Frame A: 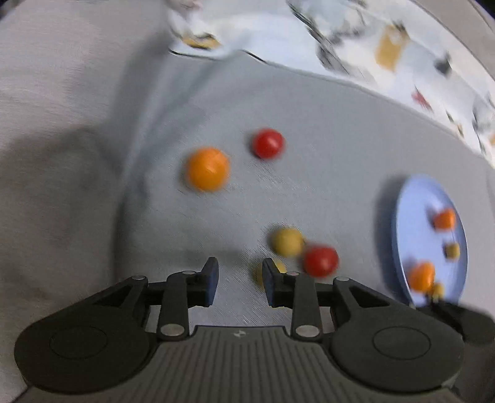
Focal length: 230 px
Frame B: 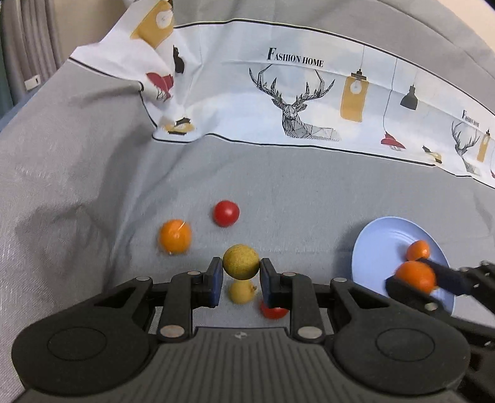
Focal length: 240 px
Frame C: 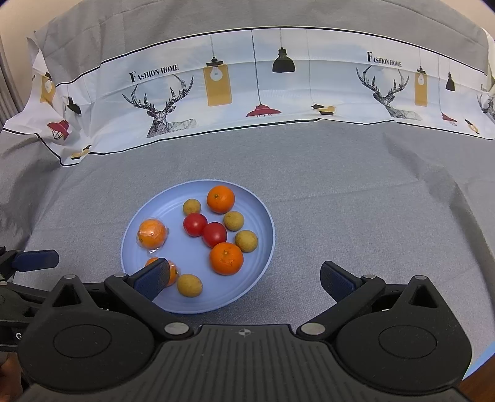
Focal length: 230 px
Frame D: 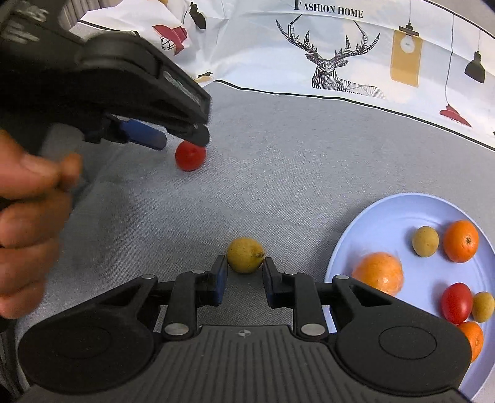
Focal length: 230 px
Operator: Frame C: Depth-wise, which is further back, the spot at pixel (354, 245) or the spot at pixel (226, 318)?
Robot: the spot at pixel (354, 245)
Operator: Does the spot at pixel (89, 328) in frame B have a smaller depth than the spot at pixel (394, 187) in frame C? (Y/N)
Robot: Y
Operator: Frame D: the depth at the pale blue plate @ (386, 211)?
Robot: 171 millimetres
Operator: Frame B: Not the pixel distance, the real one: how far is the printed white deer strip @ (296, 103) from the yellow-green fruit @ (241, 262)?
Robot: 446 millimetres
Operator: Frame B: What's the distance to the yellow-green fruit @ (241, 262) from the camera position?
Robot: 146 millimetres
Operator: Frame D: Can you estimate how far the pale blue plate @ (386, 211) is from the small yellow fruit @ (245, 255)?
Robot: 125 millimetres
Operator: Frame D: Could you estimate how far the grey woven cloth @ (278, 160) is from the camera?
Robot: 235 millimetres
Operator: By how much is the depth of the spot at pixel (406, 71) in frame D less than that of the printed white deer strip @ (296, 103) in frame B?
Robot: 188 millimetres
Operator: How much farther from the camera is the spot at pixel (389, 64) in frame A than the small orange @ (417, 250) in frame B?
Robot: 93 millimetres
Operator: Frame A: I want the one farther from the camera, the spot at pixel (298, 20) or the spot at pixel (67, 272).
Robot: the spot at pixel (298, 20)
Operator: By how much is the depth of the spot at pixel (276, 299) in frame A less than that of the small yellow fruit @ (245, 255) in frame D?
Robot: 44 millimetres
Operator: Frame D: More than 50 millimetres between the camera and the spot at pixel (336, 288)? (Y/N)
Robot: Y
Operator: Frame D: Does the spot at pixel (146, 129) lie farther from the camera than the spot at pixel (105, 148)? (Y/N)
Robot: N
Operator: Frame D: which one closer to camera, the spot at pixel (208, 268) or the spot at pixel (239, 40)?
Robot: the spot at pixel (208, 268)
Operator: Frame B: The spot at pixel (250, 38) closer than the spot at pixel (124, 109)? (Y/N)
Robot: N
